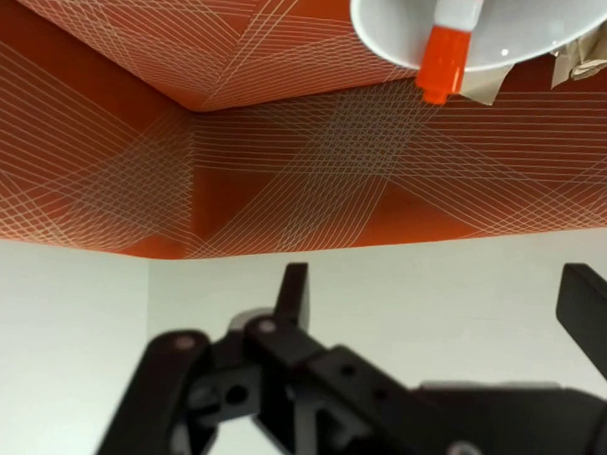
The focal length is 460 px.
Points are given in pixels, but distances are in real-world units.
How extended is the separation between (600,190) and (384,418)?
3.171 ft

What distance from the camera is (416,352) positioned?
1142 mm

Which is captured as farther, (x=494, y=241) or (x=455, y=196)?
(x=494, y=241)

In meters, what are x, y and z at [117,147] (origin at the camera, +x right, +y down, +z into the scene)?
(-0.364, -0.158, 0.953)

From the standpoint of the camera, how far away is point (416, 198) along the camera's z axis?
0.99 m

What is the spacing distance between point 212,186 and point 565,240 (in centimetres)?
84.4

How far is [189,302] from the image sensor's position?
140.9cm

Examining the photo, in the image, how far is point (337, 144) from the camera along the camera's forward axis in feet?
3.45

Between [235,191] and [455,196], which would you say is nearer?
[455,196]

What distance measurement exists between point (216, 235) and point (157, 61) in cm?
42.8

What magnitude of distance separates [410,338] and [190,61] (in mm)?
804

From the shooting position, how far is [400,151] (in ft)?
3.27

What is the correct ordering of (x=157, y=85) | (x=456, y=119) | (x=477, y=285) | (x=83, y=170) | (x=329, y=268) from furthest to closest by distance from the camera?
(x=329, y=268), (x=477, y=285), (x=157, y=85), (x=456, y=119), (x=83, y=170)

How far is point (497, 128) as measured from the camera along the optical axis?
0.92 metres

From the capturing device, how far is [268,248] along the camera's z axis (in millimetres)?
1148

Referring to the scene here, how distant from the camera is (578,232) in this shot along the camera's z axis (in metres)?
1.00

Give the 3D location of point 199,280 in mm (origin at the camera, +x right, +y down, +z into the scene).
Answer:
(-303, 157, 1397)

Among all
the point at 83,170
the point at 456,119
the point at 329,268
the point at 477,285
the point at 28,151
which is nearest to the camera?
the point at 28,151

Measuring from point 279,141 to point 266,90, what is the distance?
0.12m

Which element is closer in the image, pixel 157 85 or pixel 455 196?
pixel 455 196

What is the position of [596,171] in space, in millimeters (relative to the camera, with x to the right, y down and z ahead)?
(567, -109, 854)

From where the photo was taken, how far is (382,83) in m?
1.01

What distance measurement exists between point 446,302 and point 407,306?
0.10 metres
